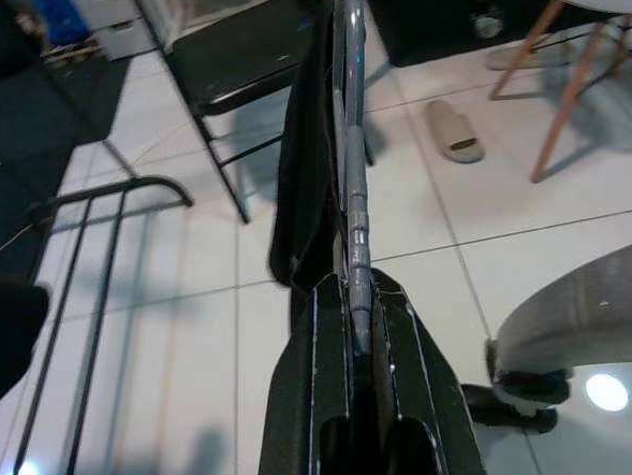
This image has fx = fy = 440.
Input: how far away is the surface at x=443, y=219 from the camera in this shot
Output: roughly 1090mm
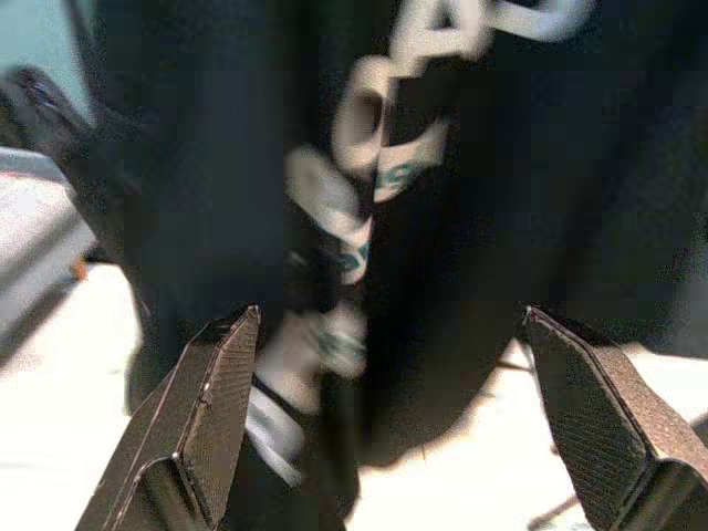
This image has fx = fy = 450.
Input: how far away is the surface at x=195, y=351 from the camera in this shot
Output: roughly 87mm
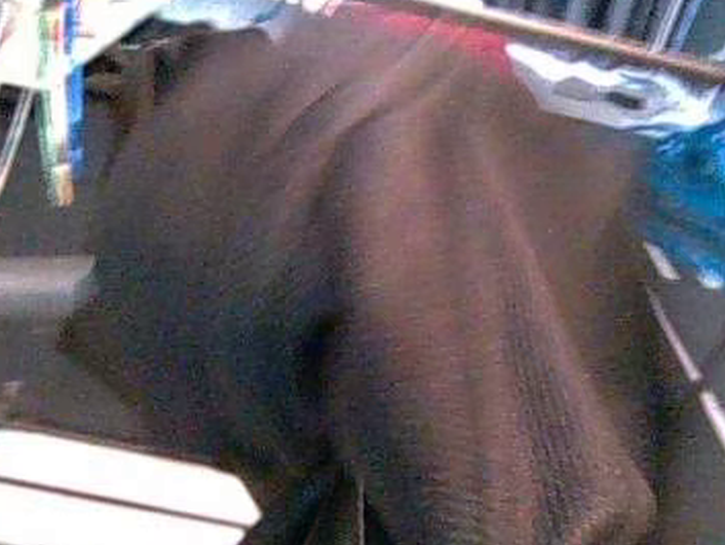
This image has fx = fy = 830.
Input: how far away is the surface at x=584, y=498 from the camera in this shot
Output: roughly 71mm
